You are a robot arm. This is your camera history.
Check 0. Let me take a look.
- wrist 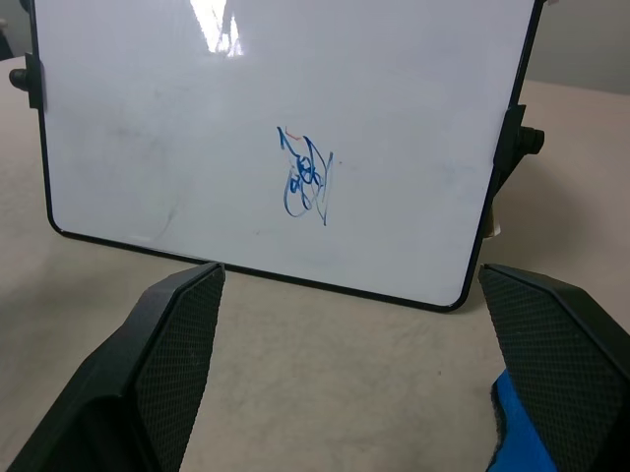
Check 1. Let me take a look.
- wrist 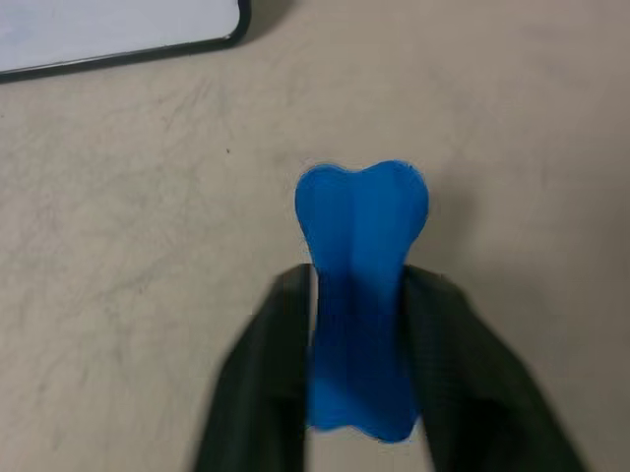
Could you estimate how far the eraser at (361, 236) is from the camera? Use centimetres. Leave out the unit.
9.2
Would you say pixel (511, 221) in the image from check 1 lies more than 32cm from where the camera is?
no
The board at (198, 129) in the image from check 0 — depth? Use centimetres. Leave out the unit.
22.7
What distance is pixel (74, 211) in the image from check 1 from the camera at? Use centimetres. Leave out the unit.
14.3
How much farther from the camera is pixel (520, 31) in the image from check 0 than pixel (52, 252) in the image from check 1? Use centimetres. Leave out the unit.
3.8
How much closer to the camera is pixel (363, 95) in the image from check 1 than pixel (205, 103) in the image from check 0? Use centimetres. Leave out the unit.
7.6
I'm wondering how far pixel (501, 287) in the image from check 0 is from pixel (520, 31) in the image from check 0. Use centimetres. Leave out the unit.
14.8
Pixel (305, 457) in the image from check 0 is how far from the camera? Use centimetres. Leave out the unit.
16.4
